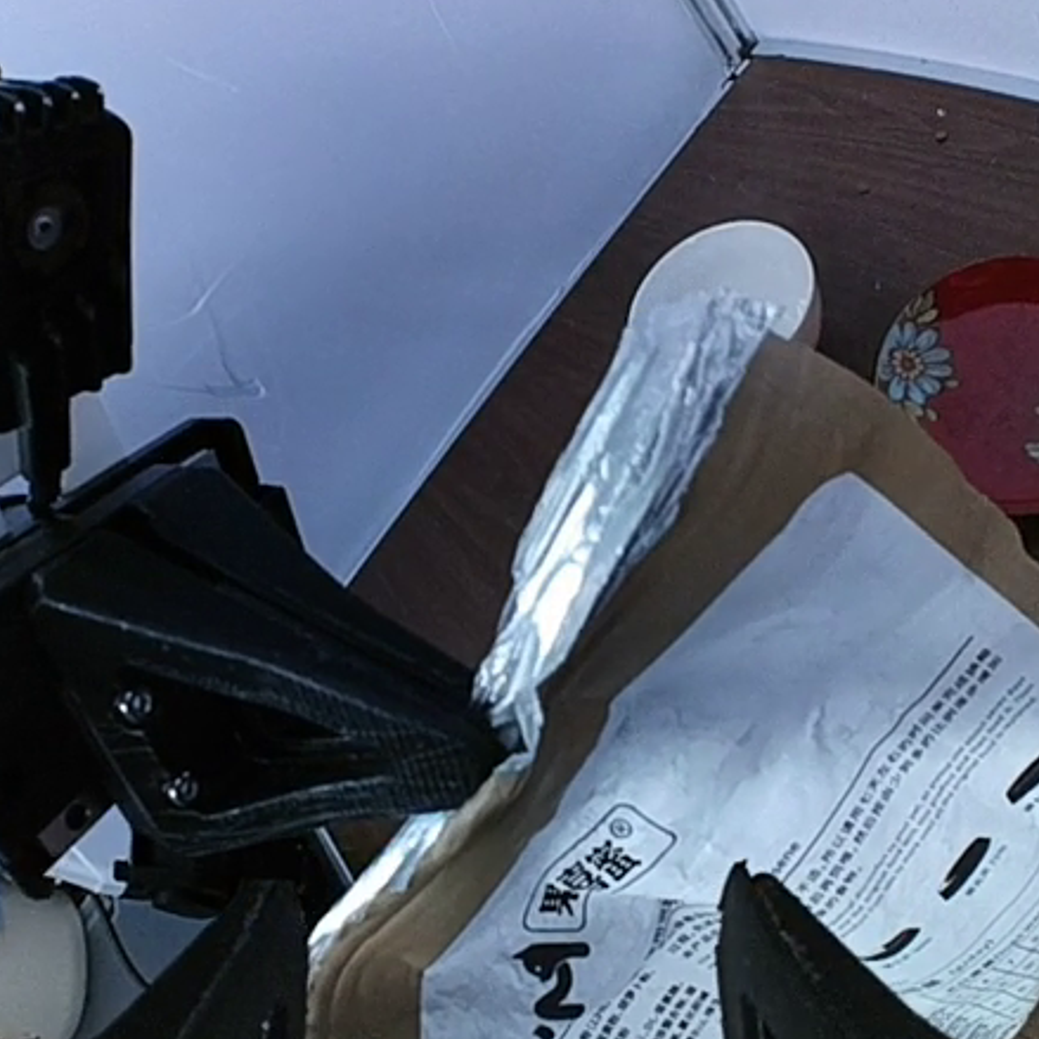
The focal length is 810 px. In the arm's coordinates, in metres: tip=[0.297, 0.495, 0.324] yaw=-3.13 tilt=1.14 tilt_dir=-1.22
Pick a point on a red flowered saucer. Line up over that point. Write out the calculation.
Red flowered saucer: at (1023, 365)
Where the gripper would land: (912, 921)
Offset right in the image: about 0.132 m
Offset up in the image: about 0.247 m
Image right, in the arm's axes = (cos(yaw), sin(yaw)) = (cos(-3.13), sin(-3.13)) = (-1.000, -0.012)
Image up, in the arm's axes = (-sin(yaw), cos(yaw)) = (0.012, -1.000)
Move = offset right * image right + offset up * image up = 0.132 * (-1.000, -0.012) + 0.247 * (0.012, -1.000) = (-0.129, -0.249) m
New position = tip + move = (0.297, 0.495) + (-0.129, -0.249) = (0.168, 0.246) m
Length of the move = sqrt((-0.129)^2 + (-0.249)^2) = 0.280 m
Lined up before the move (within 0.02 m)? 0.280 >= 0.02, so no
